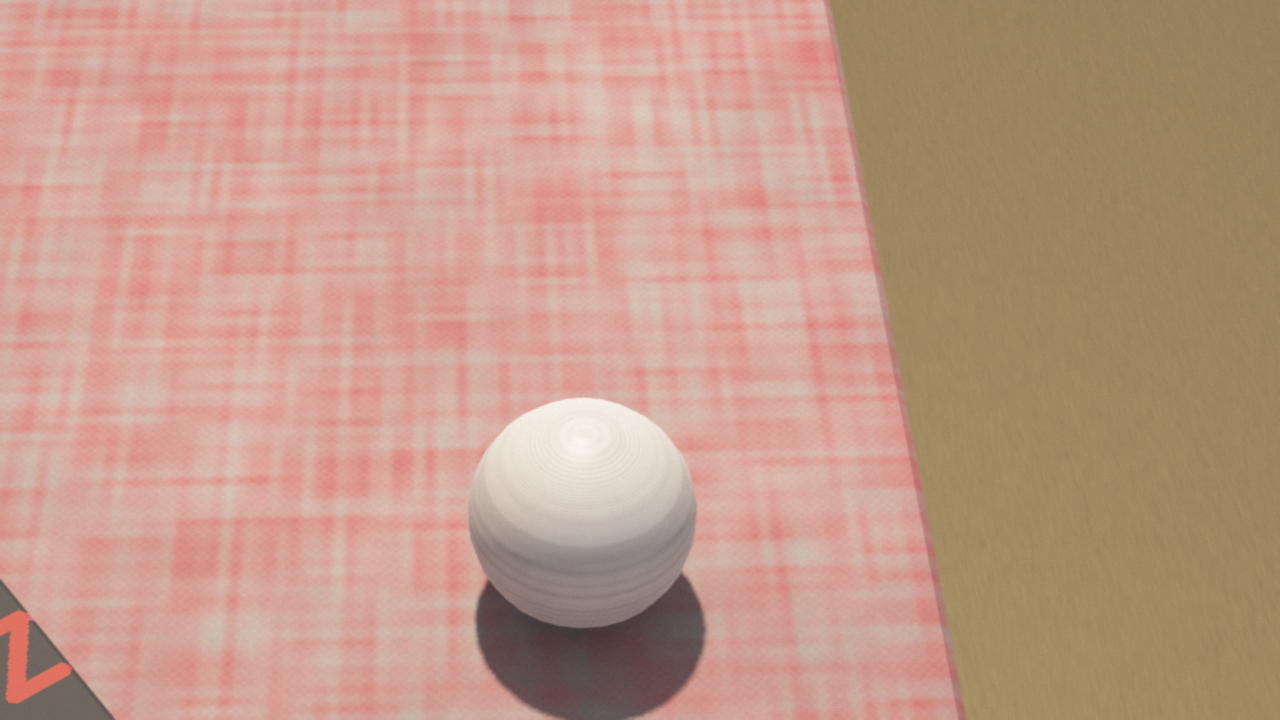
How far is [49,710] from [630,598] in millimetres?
127

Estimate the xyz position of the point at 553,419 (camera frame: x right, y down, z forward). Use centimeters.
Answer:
(-1.6, 1.1, 44.3)

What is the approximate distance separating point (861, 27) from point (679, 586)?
1204mm

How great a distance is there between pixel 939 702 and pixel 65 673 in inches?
6.84

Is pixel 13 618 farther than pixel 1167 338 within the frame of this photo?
No

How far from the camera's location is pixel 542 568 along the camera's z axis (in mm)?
436

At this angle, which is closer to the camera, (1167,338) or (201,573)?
(201,573)

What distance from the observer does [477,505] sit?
44.4cm

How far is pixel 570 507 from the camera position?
1.420ft

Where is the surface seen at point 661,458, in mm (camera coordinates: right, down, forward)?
(4, 18, 443)

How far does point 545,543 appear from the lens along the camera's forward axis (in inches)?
17.09

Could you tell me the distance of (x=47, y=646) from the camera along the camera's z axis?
1.156 feet

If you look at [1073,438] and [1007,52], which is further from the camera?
[1007,52]

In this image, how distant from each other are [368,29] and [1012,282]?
916 mm

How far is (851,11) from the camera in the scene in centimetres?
164.8

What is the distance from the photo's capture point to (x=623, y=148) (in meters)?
0.564

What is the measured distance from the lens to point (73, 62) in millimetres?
579
